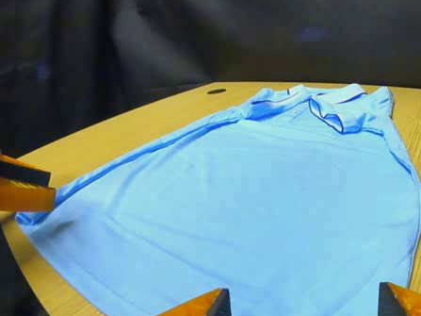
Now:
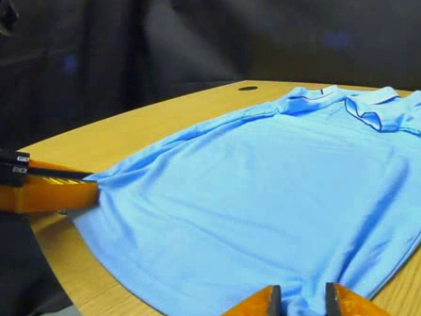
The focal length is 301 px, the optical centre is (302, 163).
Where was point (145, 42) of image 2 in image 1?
[114, 50]
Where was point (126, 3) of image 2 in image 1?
[93, 11]
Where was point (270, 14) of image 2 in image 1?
[235, 15]
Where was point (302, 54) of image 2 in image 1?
[269, 53]
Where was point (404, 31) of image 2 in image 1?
[369, 26]
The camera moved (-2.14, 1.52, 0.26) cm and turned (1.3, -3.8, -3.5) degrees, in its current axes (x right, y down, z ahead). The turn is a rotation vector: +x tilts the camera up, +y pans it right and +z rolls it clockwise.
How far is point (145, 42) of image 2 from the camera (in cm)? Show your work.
Match in image 1: (114, 50)
Lens distortion: too large to triangulate
Estimated depth ≈ 94.7 cm
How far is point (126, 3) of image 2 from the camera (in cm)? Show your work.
Match in image 1: (93, 11)
Lens distortion: too large to triangulate
Estimated depth ≈ 79.5 cm
